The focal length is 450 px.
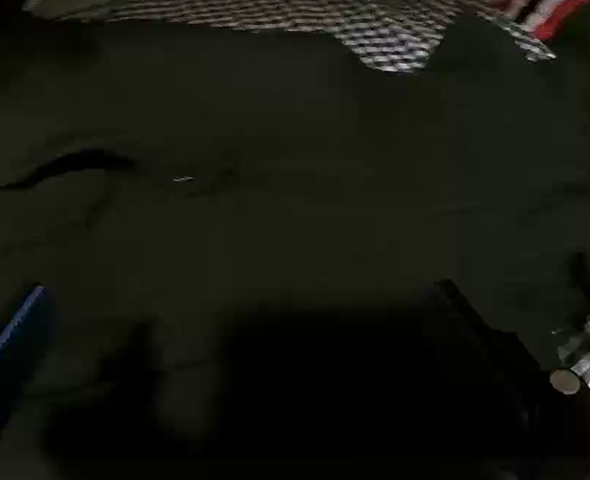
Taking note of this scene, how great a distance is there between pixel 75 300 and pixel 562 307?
0.237 m

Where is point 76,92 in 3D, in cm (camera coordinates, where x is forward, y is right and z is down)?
(24.7, -13.6, -8.9)

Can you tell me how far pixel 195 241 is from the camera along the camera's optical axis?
0.200 metres

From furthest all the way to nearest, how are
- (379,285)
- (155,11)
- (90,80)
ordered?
1. (155,11)
2. (90,80)
3. (379,285)

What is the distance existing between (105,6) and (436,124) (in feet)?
1.079

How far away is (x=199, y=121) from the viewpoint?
0.245 m

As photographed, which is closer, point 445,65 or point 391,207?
point 391,207

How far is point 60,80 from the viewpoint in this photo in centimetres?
25.1

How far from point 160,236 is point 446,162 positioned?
6.28 inches

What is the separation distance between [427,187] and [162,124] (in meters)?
0.151

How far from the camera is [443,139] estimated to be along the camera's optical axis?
0.256 meters

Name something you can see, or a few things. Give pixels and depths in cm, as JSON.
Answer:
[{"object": "large dark green garment", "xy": [246, 177], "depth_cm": 22.5}]

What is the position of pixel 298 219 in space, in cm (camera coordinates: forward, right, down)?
(21.2, 0.2, -0.9)

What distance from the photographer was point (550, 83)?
0.338m

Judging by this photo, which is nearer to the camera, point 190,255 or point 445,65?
point 190,255

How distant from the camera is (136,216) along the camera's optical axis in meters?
0.205

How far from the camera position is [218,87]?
0.852 feet

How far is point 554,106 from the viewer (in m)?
0.300
